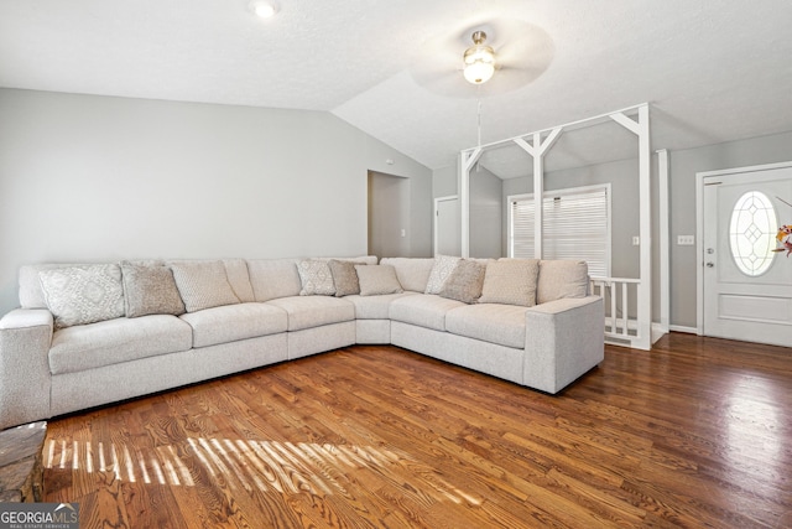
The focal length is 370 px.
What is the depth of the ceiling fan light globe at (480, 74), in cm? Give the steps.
Edge pixels: (463, 72), (494, 72)
True size ≈ 24.9 cm
Size in pixels = 494 - 463 = 31 px
Depth = focal length × true size / size in pixels = 370 × 24.9 / 31 = 297.2 cm
